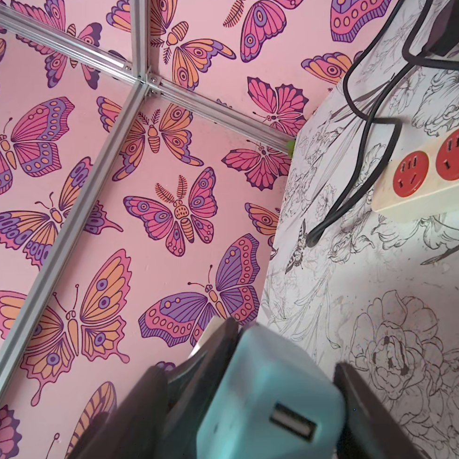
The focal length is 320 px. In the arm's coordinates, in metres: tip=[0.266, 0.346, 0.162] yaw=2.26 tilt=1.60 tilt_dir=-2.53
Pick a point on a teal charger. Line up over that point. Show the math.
Teal charger: at (269, 431)
Going straight down, the gripper lands at: (249, 384)
Gap right in the image ≈ 0.008 m
Gap up in the image ≈ -0.017 m
Image right, in the arm's axes = (cos(yaw), sin(yaw)) = (cos(2.26), sin(2.26)) = (-0.636, 0.772)
Image up, in the arm's axes = (-sin(yaw), cos(yaw)) = (-0.772, -0.636)
Move = gap right · image right + gap up · image up = 0.008 · (-0.636, 0.772) + (-0.017) · (-0.772, -0.636) = (0.008, 0.017) m
Target = tip + move = (0.266, 0.346) + (0.008, 0.017) = (0.274, 0.363) m
Distance to move = √(0.008² + 0.017²) = 0.019 m
Lined up before the move (within 0.02 m)? 0.019 < 0.02, so yes
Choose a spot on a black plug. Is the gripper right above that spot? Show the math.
Black plug: at (453, 20)
Going straight down, the gripper lands at: (249, 384)
Gap right in the image ≈ 0.173 m
Gap up in the image ≈ 0.224 m
Image right, in the arm's axes = (cos(yaw), sin(yaw)) = (cos(2.26), sin(2.26)) = (-0.636, 0.772)
Image up, in the arm's axes = (-sin(yaw), cos(yaw)) = (-0.772, -0.636)
Move = gap right · image right + gap up · image up = 0.173 · (-0.636, 0.772) + 0.224 · (-0.772, -0.636) = (-0.283, -0.009) m
Target = tip + move = (0.266, 0.346) + (-0.283, -0.009) = (-0.017, 0.337) m
Distance to move = √((-0.283)² + (-0.009)²) = 0.283 m
Lined up (within 0.02 m)? 0.283 ≥ 0.02, so no
